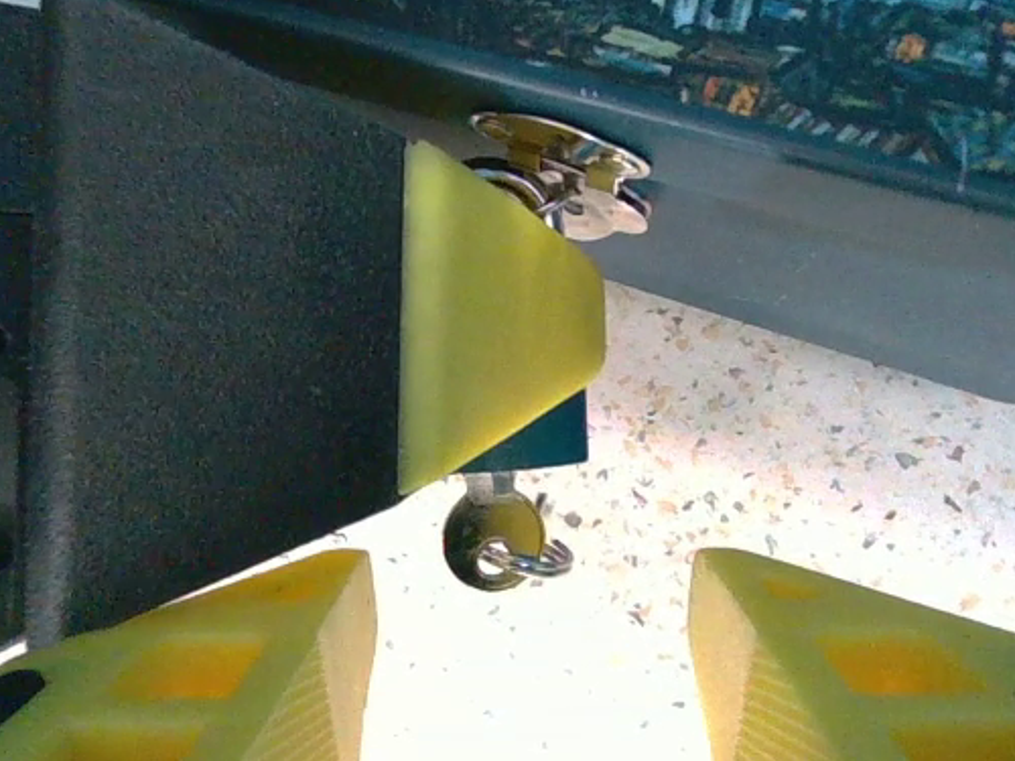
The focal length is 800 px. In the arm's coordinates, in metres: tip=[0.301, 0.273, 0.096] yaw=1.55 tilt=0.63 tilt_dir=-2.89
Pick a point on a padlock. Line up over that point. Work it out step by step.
Padlock: at (551, 439)
Where the gripper would land: (603, 503)
Gap right in the picture ≈ 0.001 m
Gap up in the picture ≈ 0.017 m
Picture right, in the arm's axes = (cos(yaw), sin(yaw)) = (cos(1.55), sin(1.55)) = (0.021, 1.000)
Picture up, in the arm's axes = (-sin(yaw), cos(yaw)) = (-1.000, 0.021)
Move = gap right · picture right + gap up · picture up = 0.001 · (0.021, 1.000) + 0.017 · (-1.000, 0.021) = (-0.017, 0.001) m
New position = tip + move = (0.301, 0.273) + (-0.017, 0.001) = (0.284, 0.274) m
Distance to move = √((-0.017)² + 0.001²) = 0.017 m
Already lined up (within 0.02 m)? 0.017 < 0.02, so yes
